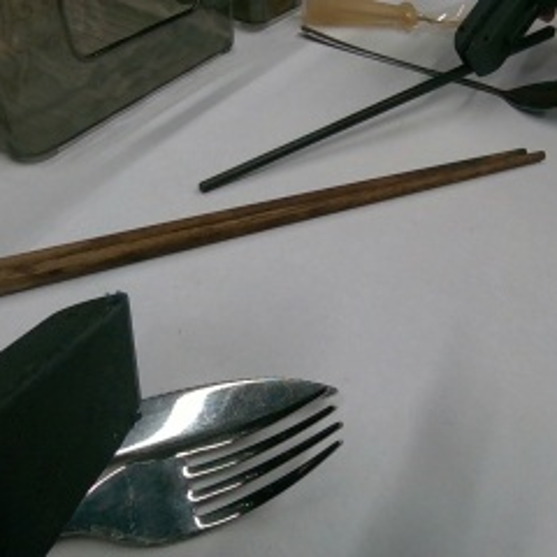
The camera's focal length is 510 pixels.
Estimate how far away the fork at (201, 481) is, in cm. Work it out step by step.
Actual size ≈ 2.1 cm
Edges: (192, 446), (213, 527)
Size in pixels = √((213 − 192)² + (527 − 446)²) = 84 px
Depth = focal length × actual size ÷ size in pixels = 510 × 2.1 ÷ 84 = 12.8 cm
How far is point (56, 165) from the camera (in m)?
0.210
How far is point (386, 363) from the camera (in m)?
0.166
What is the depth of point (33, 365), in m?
0.063
